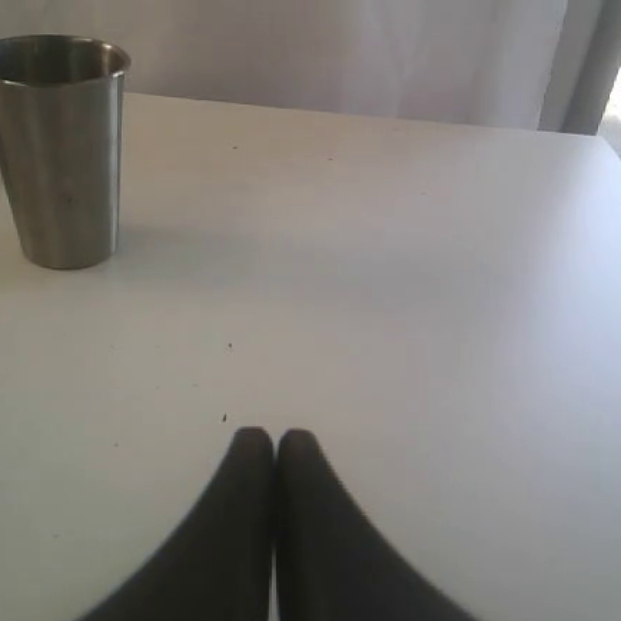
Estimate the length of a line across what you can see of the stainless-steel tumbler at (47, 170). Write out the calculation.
True size ≈ 14.0 cm
Edge pixels: (47, 36), (47, 266)
Apparent size = 266 - 36 = 230 px
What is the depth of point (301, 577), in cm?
7.8
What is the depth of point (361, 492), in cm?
32.0
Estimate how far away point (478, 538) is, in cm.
30.4
